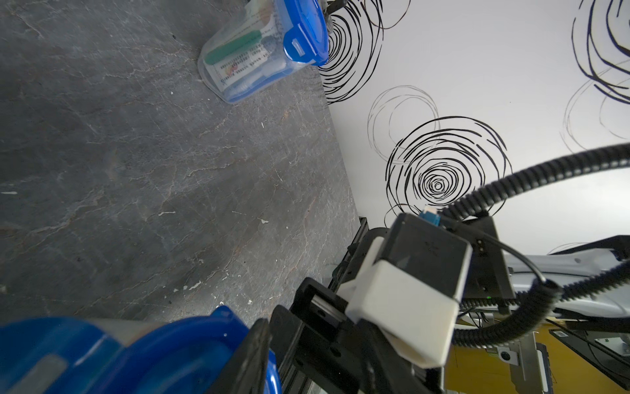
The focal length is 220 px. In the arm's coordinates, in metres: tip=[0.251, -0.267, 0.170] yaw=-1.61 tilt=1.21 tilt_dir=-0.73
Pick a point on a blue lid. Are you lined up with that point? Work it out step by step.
Blue lid: at (305, 43)
Where the gripper would land if it went straight down: (313, 324)
Gap right in the image ≈ 0.040 m, after correcting for the viewing angle (in raw pixels, the point is left of the landing spot)
Gap up in the image ≈ 0.225 m
Image right, in the arm's axes = (cos(yaw), sin(yaw)) = (cos(-1.61), sin(-1.61)) = (-0.039, -0.999)
Image up, in the arm's axes = (-sin(yaw), cos(yaw)) = (0.999, -0.039)
Move = gap right × image right + gap up × image up = 0.040 × (-0.039, -0.999) + 0.225 × (0.999, -0.039) = (0.223, -0.049) m
Goal = tip + move = (0.251, -0.267) + (0.223, -0.049) = (0.474, -0.316) m
Distance to move = √(0.223² + (-0.049)²) = 0.228 m
Lined up (within 0.02 m)? 0.228 ≥ 0.02, so no
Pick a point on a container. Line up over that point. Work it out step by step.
Container: at (274, 37)
Where the gripper would land if it went straight down: (313, 324)
Gap right in the image ≈ 0.027 m, after correcting for the viewing angle (in raw pixels, the point is left of the landing spot)
Gap up in the image ≈ 0.236 m
Image right, in the arm's axes = (cos(yaw), sin(yaw)) = (cos(-1.61), sin(-1.61)) = (-0.039, -0.999)
Image up, in the arm's axes = (-sin(yaw), cos(yaw)) = (0.999, -0.039)
Move = gap right × image right + gap up × image up = 0.027 × (-0.039, -0.999) + 0.236 × (0.999, -0.039) = (0.235, -0.036) m
Goal = tip + move = (0.251, -0.267) + (0.235, -0.036) = (0.486, -0.303) m
Distance to move = √(0.235² + (-0.036)²) = 0.238 m
Lined up already (within 0.02 m)? 0.238 ≥ 0.02, so no
